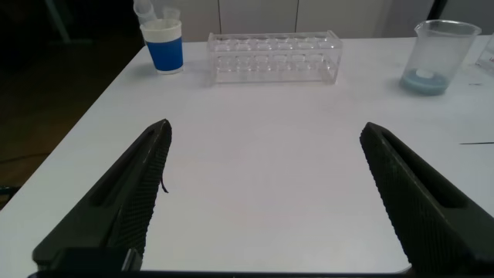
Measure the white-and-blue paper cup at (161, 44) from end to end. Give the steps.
Real size ≈ 10.1 cm
Endpoints: (160, 19), (163, 73)
Size in the image = √((163 - 160)² + (73 - 19)²) = 54 px
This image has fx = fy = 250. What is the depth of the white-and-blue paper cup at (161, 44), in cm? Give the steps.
Distance = focal length · real size / size in the image = 250 · 10.1 / 54 = 46.8 cm
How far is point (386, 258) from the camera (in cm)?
22.2
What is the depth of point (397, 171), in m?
0.091
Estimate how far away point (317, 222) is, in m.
0.251
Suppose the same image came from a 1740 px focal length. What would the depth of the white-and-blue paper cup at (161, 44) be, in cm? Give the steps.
Distance = focal length · real size / size in the image = 1740 · 10.1 / 54 = 325.4 cm
